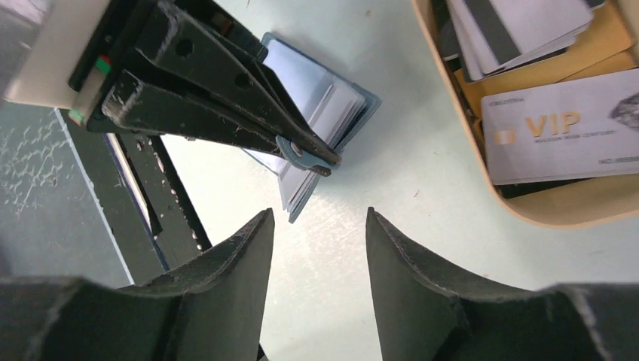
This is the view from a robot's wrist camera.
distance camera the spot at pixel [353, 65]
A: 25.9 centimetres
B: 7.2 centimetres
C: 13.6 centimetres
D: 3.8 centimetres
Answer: A
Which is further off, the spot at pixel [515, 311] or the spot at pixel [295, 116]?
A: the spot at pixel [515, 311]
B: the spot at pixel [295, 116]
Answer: B
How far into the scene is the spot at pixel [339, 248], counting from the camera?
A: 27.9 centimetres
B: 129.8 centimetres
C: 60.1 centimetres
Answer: A
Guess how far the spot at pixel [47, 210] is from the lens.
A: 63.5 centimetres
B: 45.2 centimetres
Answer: B
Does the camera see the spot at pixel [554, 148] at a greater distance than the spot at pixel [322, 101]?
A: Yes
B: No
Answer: B
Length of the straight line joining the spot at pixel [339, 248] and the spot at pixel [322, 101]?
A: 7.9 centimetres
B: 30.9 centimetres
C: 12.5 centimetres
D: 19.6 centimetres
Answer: C
